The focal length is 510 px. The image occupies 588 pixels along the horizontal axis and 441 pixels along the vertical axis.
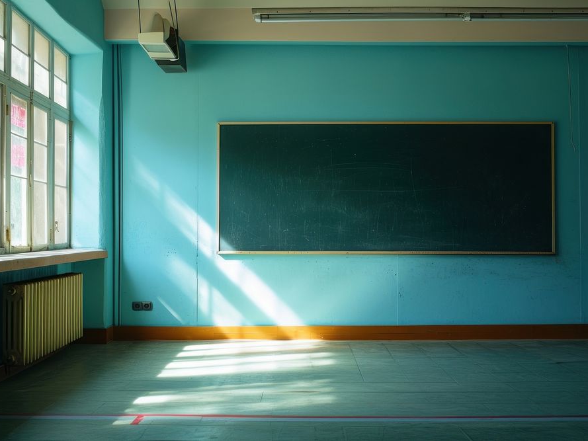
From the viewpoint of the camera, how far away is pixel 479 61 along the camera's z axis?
5.89 m

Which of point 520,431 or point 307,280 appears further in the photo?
point 307,280

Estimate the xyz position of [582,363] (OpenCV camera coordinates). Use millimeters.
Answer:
(2679, 1333, 4757)

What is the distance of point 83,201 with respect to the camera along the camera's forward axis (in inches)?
222

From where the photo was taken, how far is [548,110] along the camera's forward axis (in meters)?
5.90

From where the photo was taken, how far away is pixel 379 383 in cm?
415

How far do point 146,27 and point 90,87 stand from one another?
0.98 meters

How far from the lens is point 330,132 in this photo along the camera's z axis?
5780mm

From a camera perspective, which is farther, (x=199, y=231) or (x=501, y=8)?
(x=199, y=231)

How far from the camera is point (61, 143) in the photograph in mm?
5572

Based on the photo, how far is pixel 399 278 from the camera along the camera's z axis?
5798 millimetres

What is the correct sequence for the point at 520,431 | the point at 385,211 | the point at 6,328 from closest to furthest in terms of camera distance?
the point at 520,431, the point at 6,328, the point at 385,211

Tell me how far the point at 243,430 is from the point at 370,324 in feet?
9.44

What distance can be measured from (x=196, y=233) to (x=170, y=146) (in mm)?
1046

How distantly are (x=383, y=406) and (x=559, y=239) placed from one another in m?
3.47

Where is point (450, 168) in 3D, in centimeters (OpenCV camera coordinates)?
(177, -58, 578)

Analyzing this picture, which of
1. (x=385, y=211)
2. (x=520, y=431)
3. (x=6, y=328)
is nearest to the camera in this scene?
(x=520, y=431)

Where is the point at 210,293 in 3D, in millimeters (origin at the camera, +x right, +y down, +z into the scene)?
(-957, 837, 5806)

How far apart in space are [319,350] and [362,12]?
3357 mm

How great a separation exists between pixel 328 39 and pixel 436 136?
1634mm

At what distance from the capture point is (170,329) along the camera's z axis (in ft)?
18.9

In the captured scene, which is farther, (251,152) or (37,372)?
(251,152)

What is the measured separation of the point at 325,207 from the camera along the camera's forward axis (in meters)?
5.76
